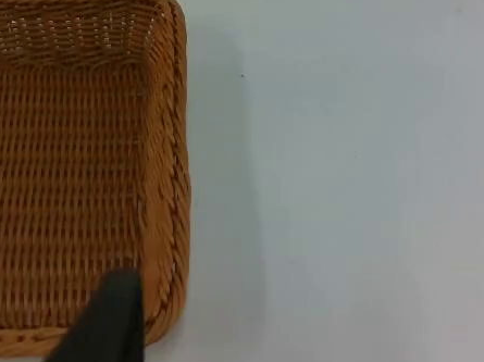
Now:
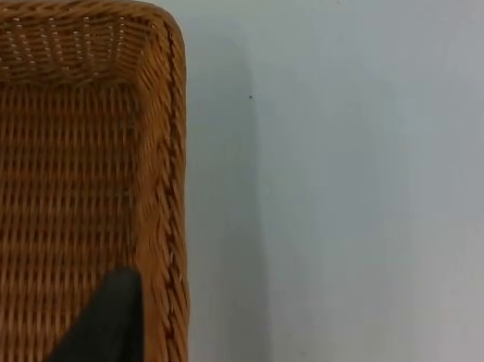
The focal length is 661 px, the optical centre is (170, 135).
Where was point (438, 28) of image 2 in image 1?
[398, 24]
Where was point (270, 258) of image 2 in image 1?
[261, 189]
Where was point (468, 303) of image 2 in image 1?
[436, 219]
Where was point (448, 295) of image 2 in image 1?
[418, 213]
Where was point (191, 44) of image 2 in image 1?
[191, 39]
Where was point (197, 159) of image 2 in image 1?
[196, 119]
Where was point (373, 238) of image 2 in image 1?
[350, 173]
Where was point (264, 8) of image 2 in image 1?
[251, 13]
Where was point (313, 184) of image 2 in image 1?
[297, 135]
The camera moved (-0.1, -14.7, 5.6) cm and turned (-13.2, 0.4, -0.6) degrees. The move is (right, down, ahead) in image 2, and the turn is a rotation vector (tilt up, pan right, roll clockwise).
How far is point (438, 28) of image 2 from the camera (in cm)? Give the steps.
Same point in image 1: (398, 24)
Lens distortion: small
With the camera's turn undone = (398, 24) rotated by (13.2, -0.4, 0.6) degrees = (410, -139)
Parallax in y = -139 − 28 = -167 px
Pixels from centre = -139 − 135 = -274 px
Depth = (focal length × move down − pixels from centre × move ahead) ÷ parallax = (661 × (-14.7) − (-274) × 5.6) ÷ (-167) = (-9716.7 − (-1534.4)) ÷ (-167) = -8182.3 ÷ (-167) = 49.0 cm
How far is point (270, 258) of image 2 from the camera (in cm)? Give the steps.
Same point in image 1: (261, 189)
Lens distortion: small
With the camera's turn undone = (261, 189) rotated by (13.2, -0.4, 0.6) degrees = (257, 37)
Parallax in y = 37 − 258 = -221 px
Pixels from centre = 37 − 135 = -98 px
Depth = (focal length × move down − pixels from centre × move ahead) ÷ parallax = (661 × (-14.7) − (-98) × 5.6) ÷ (-221) = (-9716.7 − (-548.8)) ÷ (-221) = -9167.9 ÷ (-221) = 41.5 cm
